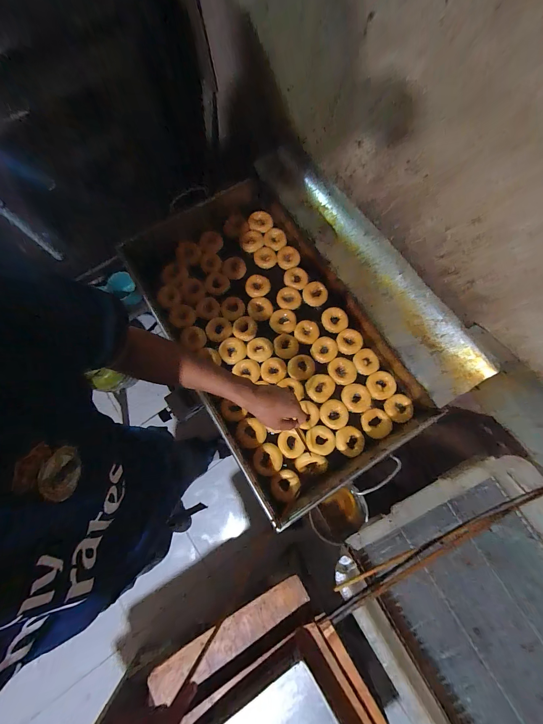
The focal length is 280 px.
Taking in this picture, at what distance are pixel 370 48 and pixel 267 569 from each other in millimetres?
1688

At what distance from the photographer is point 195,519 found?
1.386 meters

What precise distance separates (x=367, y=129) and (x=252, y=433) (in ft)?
2.315

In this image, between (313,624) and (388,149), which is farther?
(313,624)

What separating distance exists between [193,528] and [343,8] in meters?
1.782

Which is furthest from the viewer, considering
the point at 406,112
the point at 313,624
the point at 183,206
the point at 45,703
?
the point at 45,703

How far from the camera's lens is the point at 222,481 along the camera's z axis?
138.6cm

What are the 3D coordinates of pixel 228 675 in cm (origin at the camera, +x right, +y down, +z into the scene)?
(-9.1, 66.8, 59.6)

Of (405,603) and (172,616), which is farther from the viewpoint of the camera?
(172,616)

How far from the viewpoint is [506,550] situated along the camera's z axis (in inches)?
25.86

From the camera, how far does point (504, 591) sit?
64.2cm

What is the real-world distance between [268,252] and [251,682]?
3.371 ft

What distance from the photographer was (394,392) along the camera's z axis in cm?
75.3

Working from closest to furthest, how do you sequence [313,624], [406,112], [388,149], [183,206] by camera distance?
[406,112], [388,149], [313,624], [183,206]

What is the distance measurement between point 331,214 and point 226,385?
556 mm

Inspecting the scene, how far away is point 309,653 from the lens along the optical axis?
1.912ft

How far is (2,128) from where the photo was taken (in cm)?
62.8

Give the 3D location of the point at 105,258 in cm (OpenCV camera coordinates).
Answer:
(-51.7, -32.2, 86.9)

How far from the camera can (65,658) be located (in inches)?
48.60

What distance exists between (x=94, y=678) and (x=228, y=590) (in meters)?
0.626

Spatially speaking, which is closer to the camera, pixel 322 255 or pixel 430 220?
pixel 430 220

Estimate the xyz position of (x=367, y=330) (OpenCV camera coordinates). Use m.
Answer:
(0.265, -0.088, 0.774)

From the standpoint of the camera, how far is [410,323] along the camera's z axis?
2.278 feet
